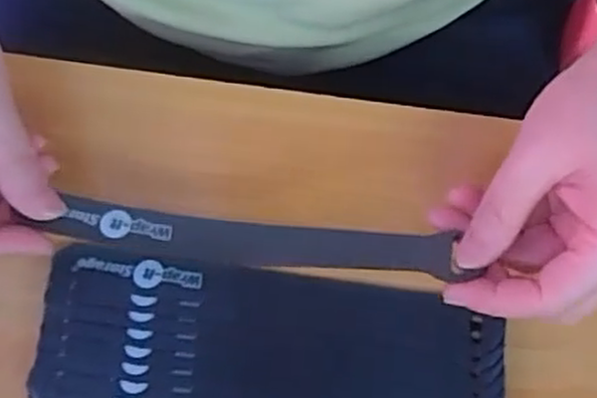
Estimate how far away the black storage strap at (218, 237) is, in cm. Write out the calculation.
Edge pixels: (16, 216), (453, 261)
Physical size ≈ 19.2 cm
Size in pixels = √((453 − 16)² + (261 − 216)²) = 439 px
Focal length ≈ 740 px
Depth = focal length × physical size / size in pixels = 740 × 19.2 / 439 = 32.4 cm
